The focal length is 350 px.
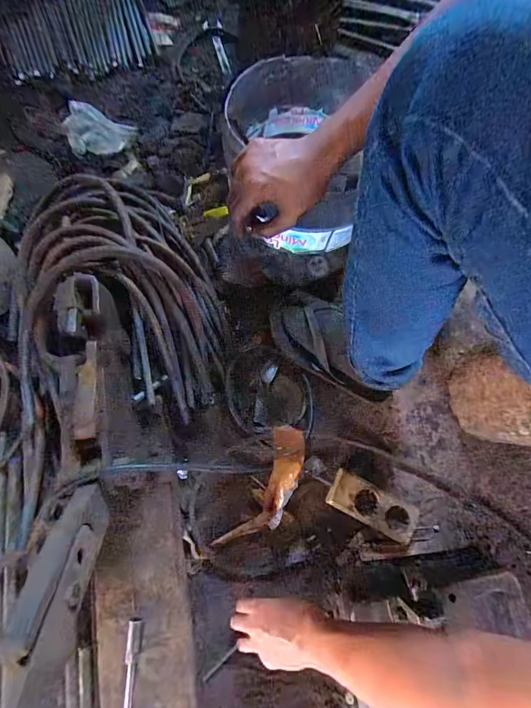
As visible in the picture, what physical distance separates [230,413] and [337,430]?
0.630 ft

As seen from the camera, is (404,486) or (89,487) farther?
(404,486)

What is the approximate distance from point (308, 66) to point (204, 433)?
56.2cm

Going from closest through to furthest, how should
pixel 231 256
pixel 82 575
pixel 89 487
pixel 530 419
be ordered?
pixel 82 575
pixel 89 487
pixel 530 419
pixel 231 256

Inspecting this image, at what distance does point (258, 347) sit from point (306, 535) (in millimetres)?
330

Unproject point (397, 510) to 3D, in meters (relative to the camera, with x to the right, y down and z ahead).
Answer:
(0.211, 0.250, 0.553)

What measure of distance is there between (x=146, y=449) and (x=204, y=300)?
27.1cm

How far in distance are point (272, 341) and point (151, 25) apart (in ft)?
3.02

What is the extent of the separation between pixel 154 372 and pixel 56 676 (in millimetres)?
457

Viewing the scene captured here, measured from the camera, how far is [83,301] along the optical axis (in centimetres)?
48.2

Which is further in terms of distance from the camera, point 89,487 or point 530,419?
point 530,419

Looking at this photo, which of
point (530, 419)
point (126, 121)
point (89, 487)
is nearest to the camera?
point (89, 487)

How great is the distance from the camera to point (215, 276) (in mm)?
661

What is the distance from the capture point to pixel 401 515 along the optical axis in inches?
21.75

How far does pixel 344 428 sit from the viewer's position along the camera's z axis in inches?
24.17

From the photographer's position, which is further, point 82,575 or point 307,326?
point 307,326

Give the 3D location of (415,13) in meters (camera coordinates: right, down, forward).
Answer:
(0.367, -0.834, 0.848)

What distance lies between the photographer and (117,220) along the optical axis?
0.58 m

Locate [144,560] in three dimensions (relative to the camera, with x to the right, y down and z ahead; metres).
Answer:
(-0.180, 0.306, 0.513)

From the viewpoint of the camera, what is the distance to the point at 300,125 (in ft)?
1.91

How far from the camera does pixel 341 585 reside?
1.813 feet

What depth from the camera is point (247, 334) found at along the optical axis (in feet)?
2.12

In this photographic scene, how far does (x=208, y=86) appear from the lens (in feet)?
2.60
